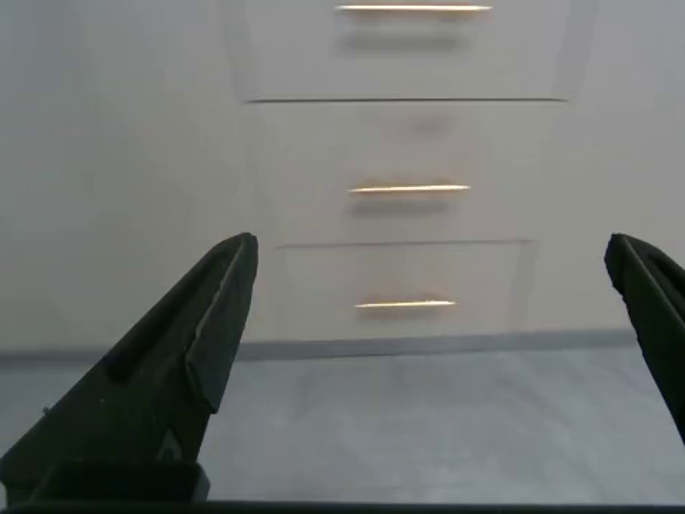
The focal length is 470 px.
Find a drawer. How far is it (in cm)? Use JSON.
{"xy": [340, 277], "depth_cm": 81.3}
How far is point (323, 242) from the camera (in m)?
0.760
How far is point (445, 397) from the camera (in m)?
0.853
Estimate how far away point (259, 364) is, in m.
0.902
